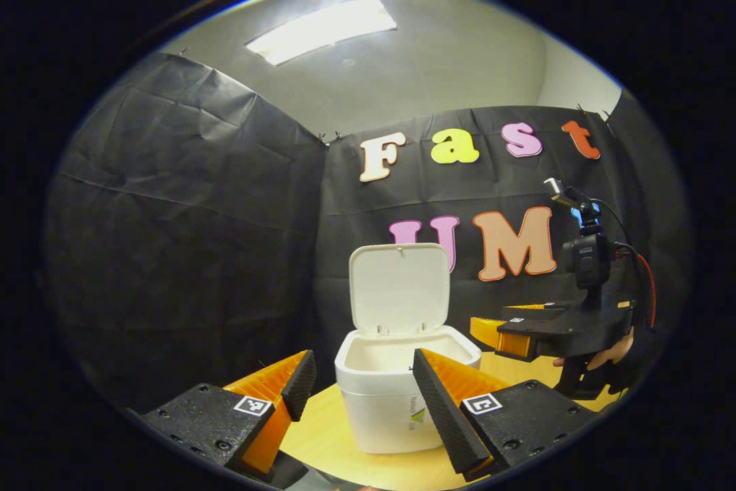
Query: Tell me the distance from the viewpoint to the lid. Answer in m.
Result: 0.411 m.
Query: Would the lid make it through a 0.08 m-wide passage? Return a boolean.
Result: False
